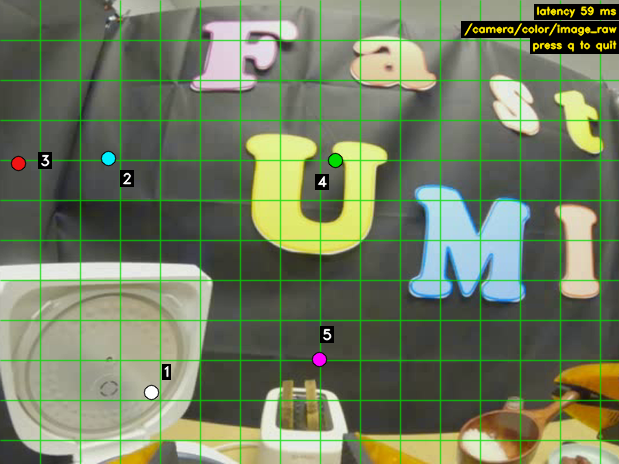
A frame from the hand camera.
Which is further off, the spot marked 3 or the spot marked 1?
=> the spot marked 3
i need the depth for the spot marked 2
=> 87.9 centimeters
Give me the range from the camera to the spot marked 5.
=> 86.1 centimeters
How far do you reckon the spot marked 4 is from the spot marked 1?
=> 75.1 centimeters
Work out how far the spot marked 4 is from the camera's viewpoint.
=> 93.7 centimeters
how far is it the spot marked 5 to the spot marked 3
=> 94.7 centimeters
